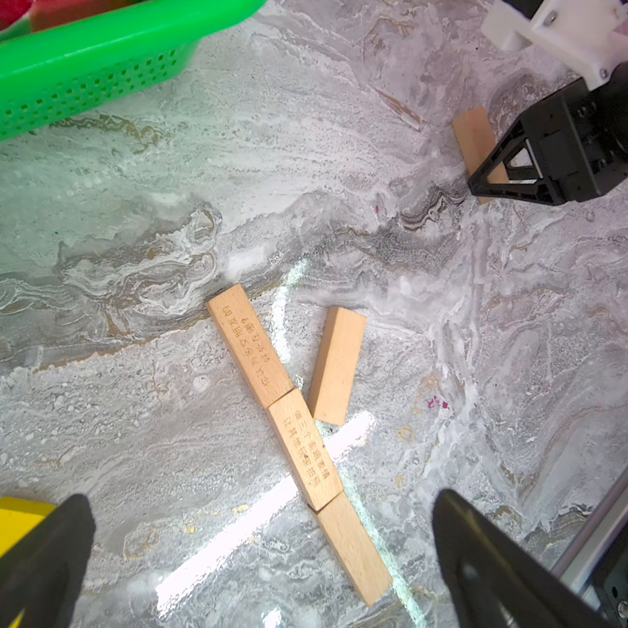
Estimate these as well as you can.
How wide should I open the fingers to get around the slanted wood block seen at (328, 400) (centimeters)?
2.8 cm.
The slanted wood block seen at (328, 400) is how far from the camera (centimeters)?
24.2 cm.
